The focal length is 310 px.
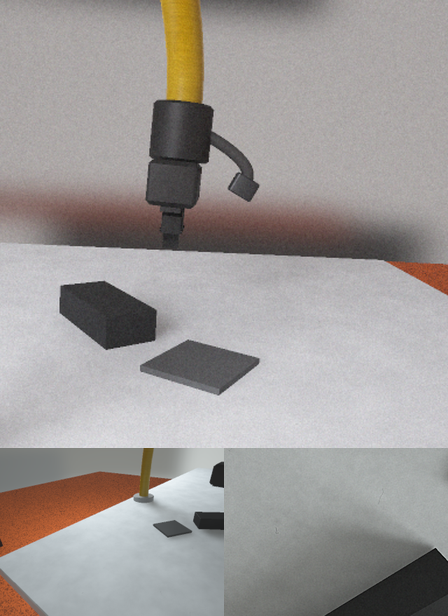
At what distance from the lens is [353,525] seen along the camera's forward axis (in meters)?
0.16

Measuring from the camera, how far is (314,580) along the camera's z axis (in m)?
0.17

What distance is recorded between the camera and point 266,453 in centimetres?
14.1

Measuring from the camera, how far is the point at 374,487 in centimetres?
15.5

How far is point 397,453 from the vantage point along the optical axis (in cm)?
15.0

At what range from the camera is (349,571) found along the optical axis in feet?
0.57

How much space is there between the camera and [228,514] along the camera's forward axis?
0.15 m

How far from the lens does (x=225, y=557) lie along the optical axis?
0.16 meters
